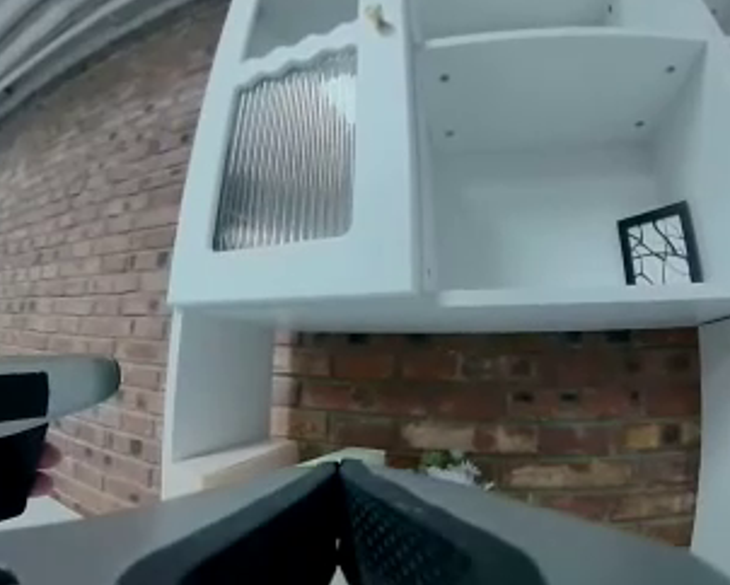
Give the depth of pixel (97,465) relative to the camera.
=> Pixel (97,465) sits about 75.1 centimeters away.
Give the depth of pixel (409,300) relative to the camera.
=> Pixel (409,300) sits about 33.1 centimeters away.
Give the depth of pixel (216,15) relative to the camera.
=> Pixel (216,15) sits about 100.0 centimeters away.
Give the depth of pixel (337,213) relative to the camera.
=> Pixel (337,213) sits about 35.4 centimeters away.
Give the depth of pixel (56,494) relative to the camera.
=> Pixel (56,494) sits about 77.1 centimeters away.
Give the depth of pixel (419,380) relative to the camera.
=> Pixel (419,380) sits about 60.9 centimeters away.
